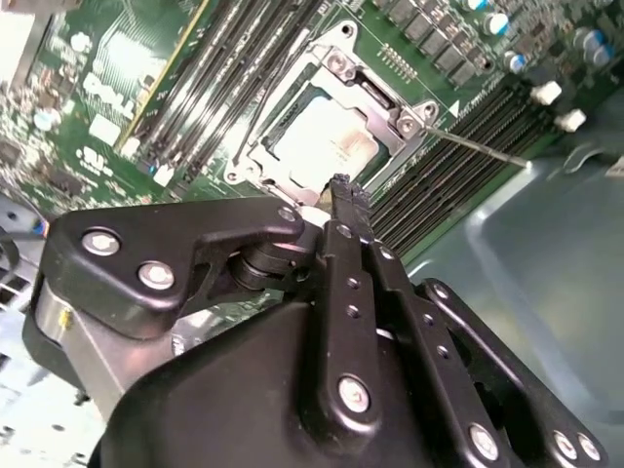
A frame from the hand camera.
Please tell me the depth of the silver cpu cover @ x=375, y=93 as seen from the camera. Approx. 18.6 centimeters
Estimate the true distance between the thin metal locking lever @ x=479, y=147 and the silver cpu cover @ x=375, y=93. Approx. 6.3 centimeters
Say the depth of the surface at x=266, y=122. Approx. 19.5 centimeters
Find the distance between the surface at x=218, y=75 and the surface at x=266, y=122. Approx. 3.1 centimeters
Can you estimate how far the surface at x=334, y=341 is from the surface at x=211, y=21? Approx. 15.2 centimeters
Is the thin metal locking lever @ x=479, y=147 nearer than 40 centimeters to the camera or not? Yes
